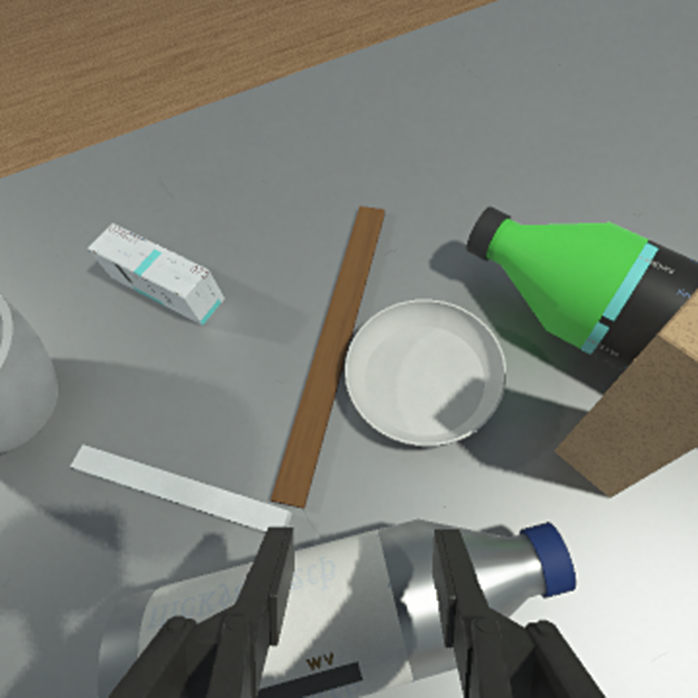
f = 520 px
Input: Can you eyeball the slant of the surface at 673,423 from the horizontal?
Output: 90 degrees
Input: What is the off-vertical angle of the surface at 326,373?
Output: 89 degrees
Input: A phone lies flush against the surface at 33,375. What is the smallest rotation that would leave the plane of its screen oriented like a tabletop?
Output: 80 degrees
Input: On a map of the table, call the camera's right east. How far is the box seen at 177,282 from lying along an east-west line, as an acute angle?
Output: 31 degrees
